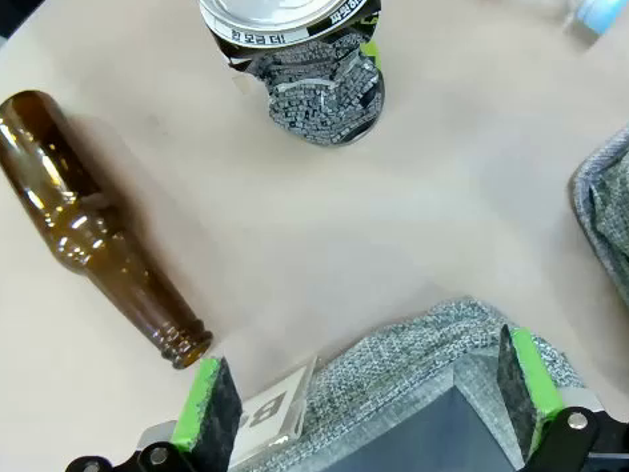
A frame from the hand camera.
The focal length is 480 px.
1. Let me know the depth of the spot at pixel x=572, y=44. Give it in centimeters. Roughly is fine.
23 centimeters
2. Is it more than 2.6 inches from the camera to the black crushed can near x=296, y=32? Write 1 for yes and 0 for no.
1
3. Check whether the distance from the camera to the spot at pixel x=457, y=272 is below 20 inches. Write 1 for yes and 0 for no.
1
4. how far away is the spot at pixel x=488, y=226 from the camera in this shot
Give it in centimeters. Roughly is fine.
23 centimeters
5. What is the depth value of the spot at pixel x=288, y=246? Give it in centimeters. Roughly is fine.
25 centimeters
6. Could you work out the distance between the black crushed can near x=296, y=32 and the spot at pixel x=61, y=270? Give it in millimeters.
233 millimeters
